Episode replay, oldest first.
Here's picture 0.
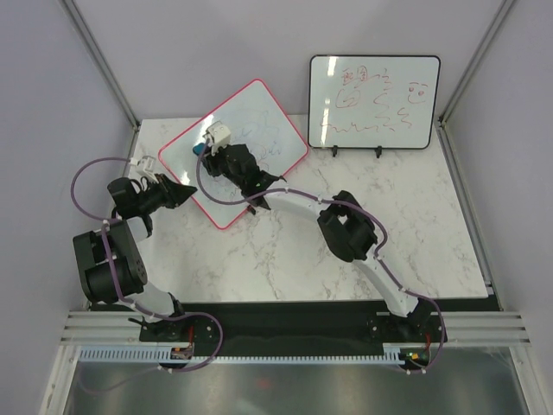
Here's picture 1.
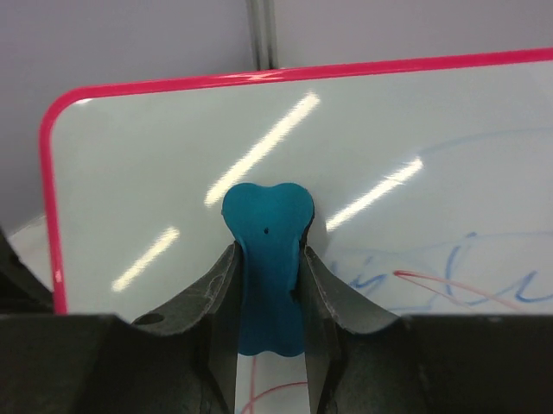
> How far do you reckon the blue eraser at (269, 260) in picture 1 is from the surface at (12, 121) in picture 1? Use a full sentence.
The distance separating the blue eraser at (269, 260) in picture 1 and the surface at (12, 121) in picture 1 is roughly 38.9 centimetres.
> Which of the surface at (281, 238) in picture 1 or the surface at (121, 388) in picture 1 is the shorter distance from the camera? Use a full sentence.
The surface at (281, 238) in picture 1 and the surface at (121, 388) in picture 1 differ in depth, and the closer of them is the surface at (121, 388) in picture 1.
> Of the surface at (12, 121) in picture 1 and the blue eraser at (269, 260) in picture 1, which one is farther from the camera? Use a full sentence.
Seen from the camera, of the blue eraser at (269, 260) in picture 1 and the surface at (12, 121) in picture 1 the further one is the surface at (12, 121) in picture 1.
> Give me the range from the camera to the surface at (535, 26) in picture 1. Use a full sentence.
The surface at (535, 26) in picture 1 lies at roughly 29.1 centimetres from the camera.
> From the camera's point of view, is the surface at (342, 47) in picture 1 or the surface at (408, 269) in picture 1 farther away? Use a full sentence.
Depth comparison of the surface at (408, 269) in picture 1 and the surface at (342, 47) in picture 1: the farther is the surface at (342, 47) in picture 1.
